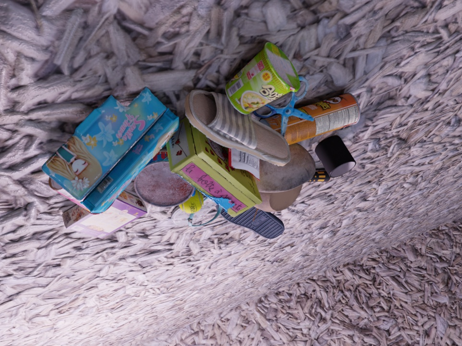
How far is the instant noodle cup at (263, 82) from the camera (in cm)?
79.5
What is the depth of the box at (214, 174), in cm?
90.9
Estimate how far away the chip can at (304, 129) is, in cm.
99.7
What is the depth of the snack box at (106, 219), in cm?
105.4
